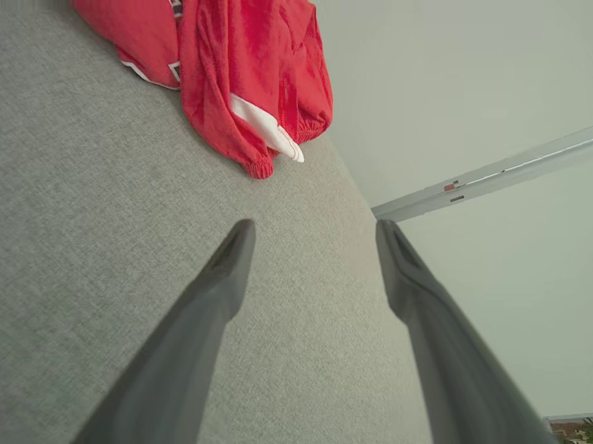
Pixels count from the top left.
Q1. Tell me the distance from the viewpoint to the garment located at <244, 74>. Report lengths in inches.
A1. 8.0 inches

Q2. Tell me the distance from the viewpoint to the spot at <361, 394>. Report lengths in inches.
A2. 11.2 inches

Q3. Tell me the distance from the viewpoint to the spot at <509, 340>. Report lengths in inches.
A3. 39.1 inches

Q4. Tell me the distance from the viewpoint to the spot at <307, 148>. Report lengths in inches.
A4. 14.2 inches

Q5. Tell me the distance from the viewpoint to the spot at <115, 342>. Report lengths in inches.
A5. 5.8 inches

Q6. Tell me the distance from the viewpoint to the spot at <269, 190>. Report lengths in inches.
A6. 10.5 inches

